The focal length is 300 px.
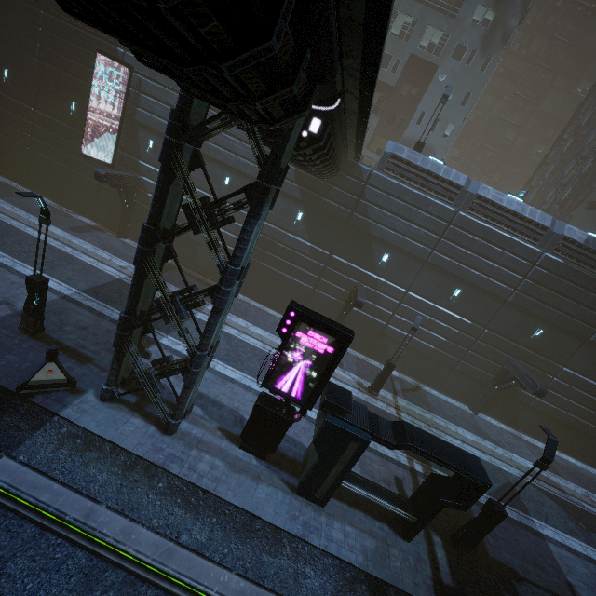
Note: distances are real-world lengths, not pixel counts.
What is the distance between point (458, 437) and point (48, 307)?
23209 mm

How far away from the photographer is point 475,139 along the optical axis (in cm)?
5034

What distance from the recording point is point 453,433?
60.9ft

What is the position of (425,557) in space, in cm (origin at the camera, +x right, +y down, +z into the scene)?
(450, 917, 1054)

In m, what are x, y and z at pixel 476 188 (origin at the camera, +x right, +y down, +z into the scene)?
(11.43, -7.01, 19.09)

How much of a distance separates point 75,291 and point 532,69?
67.1 meters

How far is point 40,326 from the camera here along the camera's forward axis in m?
11.8

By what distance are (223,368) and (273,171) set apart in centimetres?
1046

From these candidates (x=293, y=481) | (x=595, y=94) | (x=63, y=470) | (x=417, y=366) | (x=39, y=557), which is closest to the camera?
(x=39, y=557)

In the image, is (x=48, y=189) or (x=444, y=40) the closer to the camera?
(x=48, y=189)

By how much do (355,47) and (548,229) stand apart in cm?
1964

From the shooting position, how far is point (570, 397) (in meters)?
21.3

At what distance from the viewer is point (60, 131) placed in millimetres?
21734

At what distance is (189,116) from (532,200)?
157ft

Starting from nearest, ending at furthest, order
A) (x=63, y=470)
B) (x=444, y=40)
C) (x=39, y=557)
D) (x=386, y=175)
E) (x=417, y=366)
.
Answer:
(x=39, y=557) < (x=63, y=470) < (x=386, y=175) < (x=417, y=366) < (x=444, y=40)

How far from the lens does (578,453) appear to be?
2264cm

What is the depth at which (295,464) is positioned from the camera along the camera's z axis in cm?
1166

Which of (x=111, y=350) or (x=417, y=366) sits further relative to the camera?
(x=417, y=366)

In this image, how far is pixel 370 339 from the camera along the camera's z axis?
22734 millimetres

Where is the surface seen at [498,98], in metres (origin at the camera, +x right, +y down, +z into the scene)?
(32.45, -32.30, 48.19)

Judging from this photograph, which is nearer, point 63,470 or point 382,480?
point 63,470

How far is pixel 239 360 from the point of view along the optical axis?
15898 mm

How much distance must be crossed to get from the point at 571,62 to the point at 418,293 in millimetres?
56063
